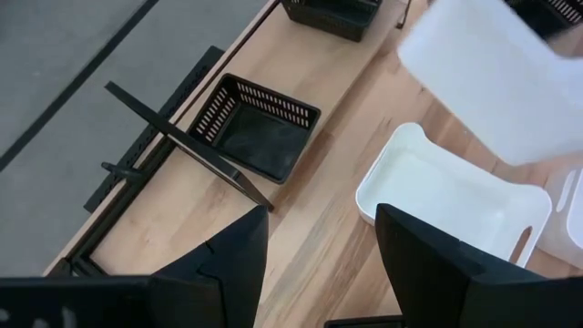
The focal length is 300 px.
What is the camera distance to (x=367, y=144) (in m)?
0.469

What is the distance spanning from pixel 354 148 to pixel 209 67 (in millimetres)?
616

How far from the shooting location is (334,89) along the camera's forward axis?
46.2cm

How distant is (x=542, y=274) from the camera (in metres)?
0.384

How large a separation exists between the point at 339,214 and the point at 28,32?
7.997 feet

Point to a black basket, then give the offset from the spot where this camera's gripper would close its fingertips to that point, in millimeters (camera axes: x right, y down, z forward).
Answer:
[260, 128], offset (-63, -79, 349)

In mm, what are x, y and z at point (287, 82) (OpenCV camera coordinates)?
(-11, -136, 476)

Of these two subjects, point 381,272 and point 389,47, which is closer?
point 381,272

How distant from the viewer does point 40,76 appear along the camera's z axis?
5.689 feet

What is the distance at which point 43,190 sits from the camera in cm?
149.7

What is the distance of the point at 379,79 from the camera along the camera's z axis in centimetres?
50.3

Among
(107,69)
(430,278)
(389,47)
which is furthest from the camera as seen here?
(107,69)

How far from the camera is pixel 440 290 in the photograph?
6.7 cm

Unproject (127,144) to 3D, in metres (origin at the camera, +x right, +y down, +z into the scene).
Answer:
(-0.864, -0.116, 1.515)

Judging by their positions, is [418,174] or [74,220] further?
[74,220]

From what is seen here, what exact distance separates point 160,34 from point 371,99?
1667 millimetres

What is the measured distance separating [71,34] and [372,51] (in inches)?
83.09

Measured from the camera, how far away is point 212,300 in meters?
0.055
